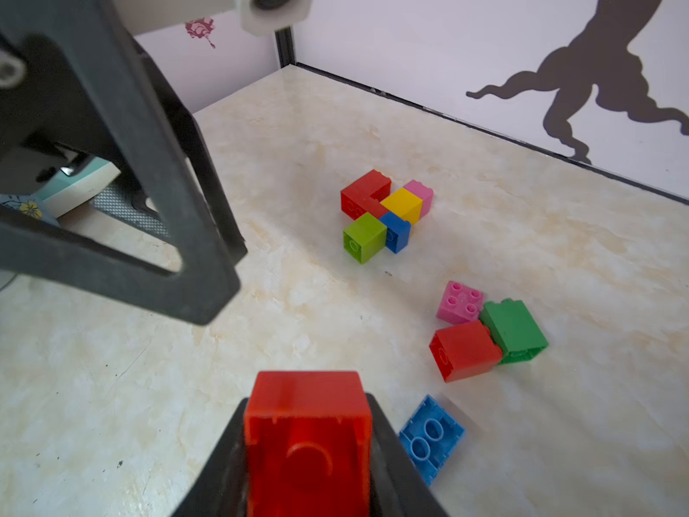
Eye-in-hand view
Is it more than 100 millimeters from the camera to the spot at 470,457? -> yes
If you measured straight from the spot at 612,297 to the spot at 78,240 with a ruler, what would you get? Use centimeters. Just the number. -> 40.2
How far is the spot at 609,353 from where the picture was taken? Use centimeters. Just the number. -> 28.1
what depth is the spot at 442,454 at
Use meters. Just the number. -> 0.218
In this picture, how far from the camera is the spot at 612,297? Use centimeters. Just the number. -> 31.1
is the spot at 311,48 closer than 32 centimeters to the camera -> no
